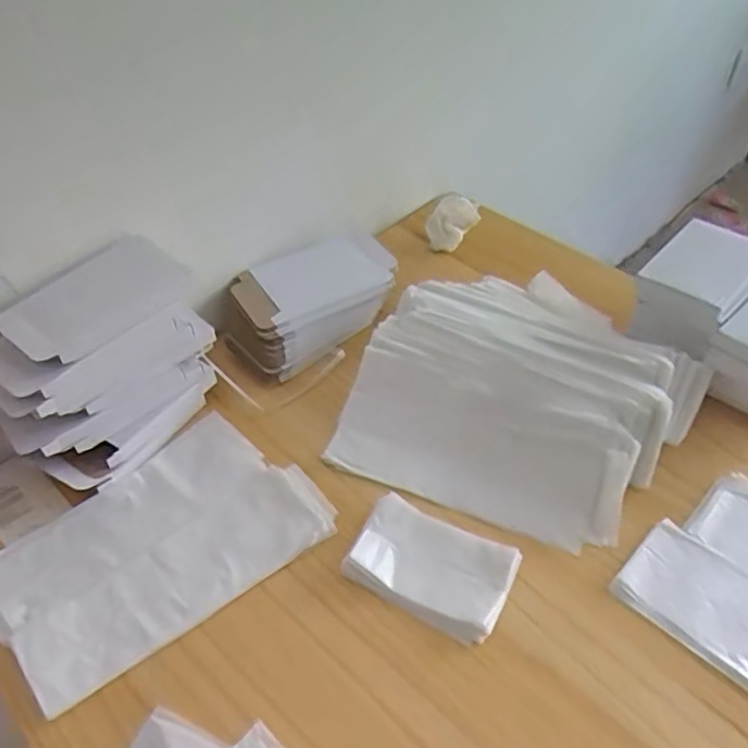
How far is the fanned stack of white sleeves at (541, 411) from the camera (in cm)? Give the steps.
Endpoints: (380, 323), (678, 443)
Actual size ≈ 32.3 cm
Apparent size = √((678 − 380)² + (443 − 323)²) = 321 px
Focal length ≈ 670 px
Distance = focal length × actual size / apparent size = 670 × 32.3 / 321 = 67.4 cm
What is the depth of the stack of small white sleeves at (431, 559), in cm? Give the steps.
Endpoints: (360, 533), (504, 606)
Actual size ≈ 13.6 cm
Apparent size = √((504 − 360)² + (606 − 533)²) = 161 px
Distance = focal length × actual size / apparent size = 670 × 13.6 / 161 = 56.6 cm
